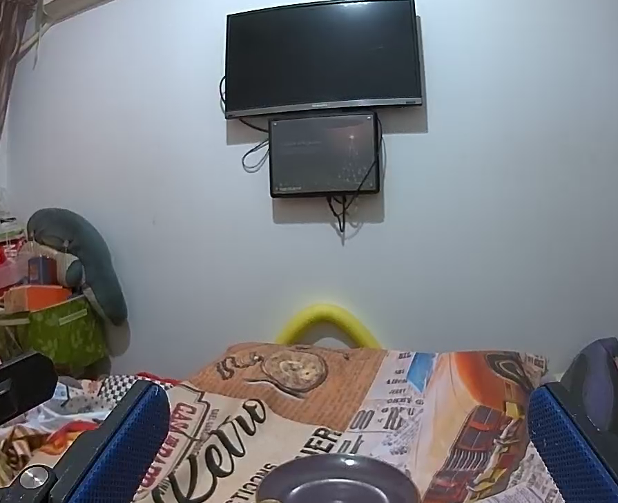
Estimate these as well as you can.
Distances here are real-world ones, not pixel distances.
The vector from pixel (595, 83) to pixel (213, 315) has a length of 1.8 m.
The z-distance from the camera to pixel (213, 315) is 1.7 m.
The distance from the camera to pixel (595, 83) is 1.3 m.
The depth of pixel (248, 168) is 1.6 m.
